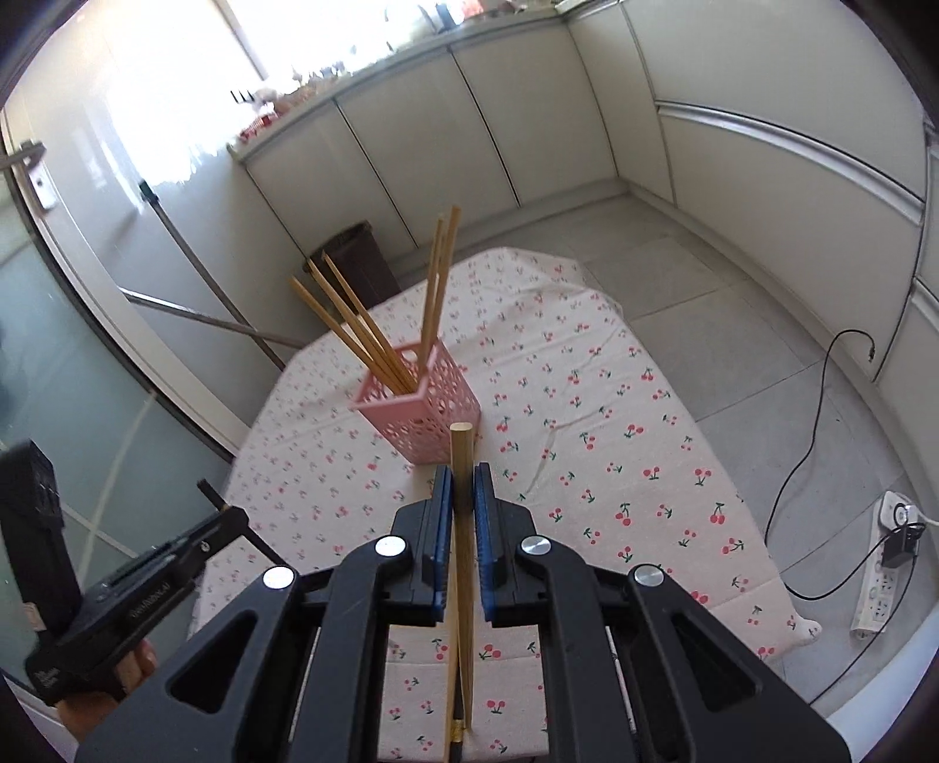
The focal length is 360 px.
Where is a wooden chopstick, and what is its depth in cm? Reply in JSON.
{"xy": [308, 297], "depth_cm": 31.6}
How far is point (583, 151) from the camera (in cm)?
102.9
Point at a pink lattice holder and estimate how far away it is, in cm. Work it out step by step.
Location: (415, 422)
Opposite edges: (387, 440), (456, 364)
Span in the image = sqrt((456 - 387)^2 + (440 - 364)^2) = 103 px
Physical span ≈ 9.6 cm
Distance from the camera = focal length * physical span / span in the image = 360 * 9.6 / 103 = 33.6 cm
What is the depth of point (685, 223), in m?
0.856
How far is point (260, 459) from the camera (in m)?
0.496
